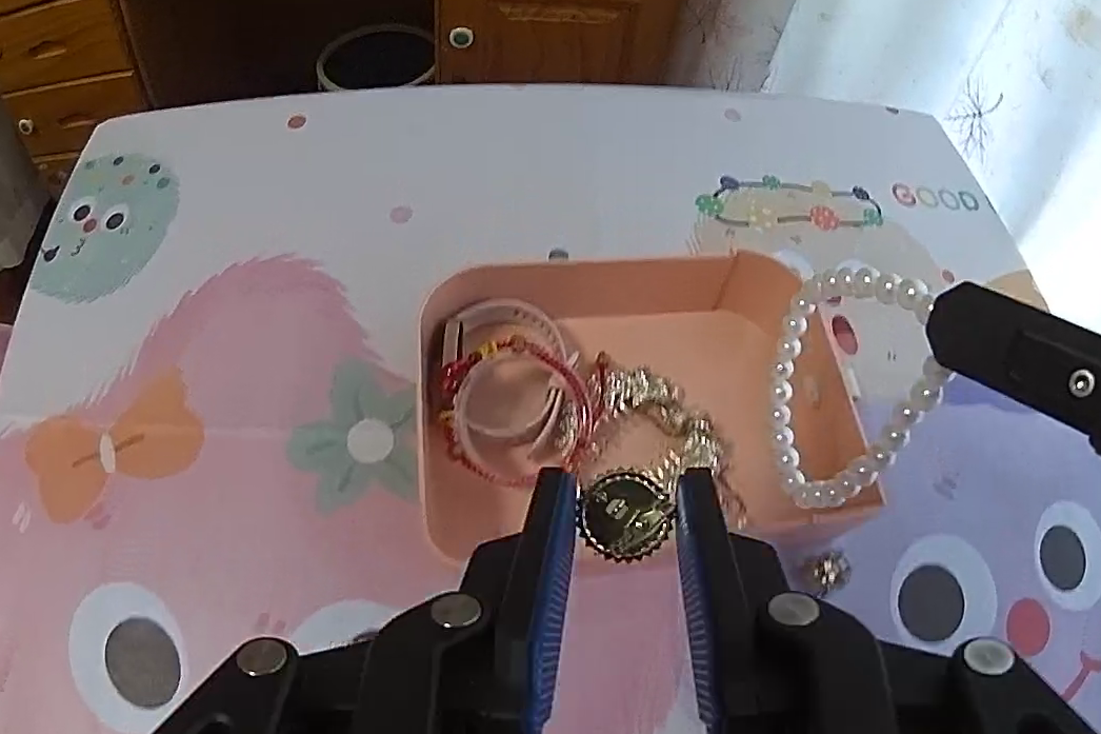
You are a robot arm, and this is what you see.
The small gold charm @ 623,510 measures 19mm across.
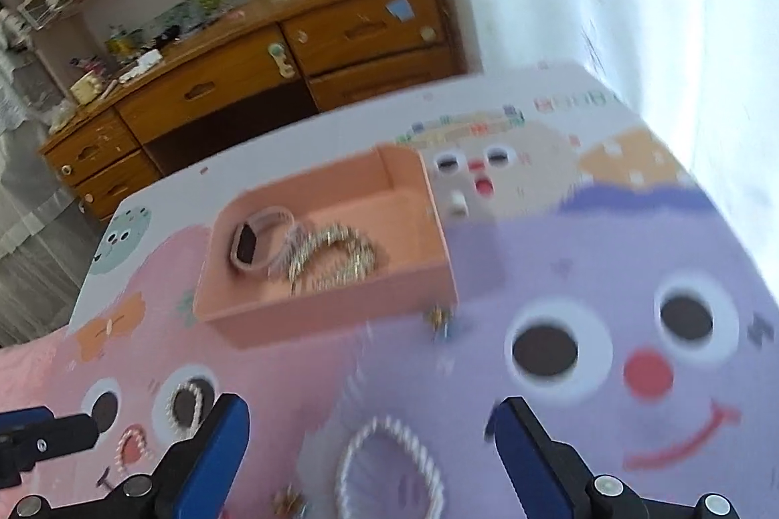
The peach jewelry box measures 183mm across.
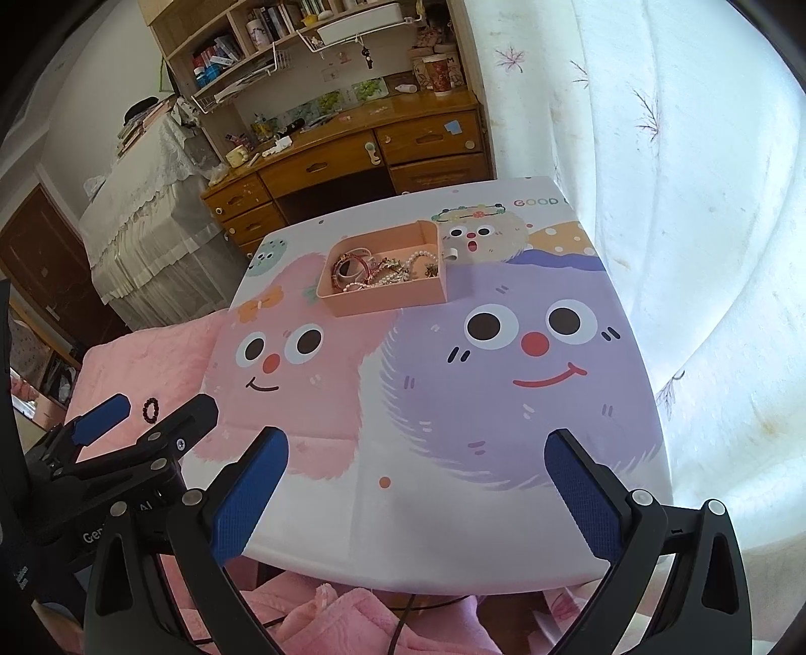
The salmon-pink box measures 182mm across.
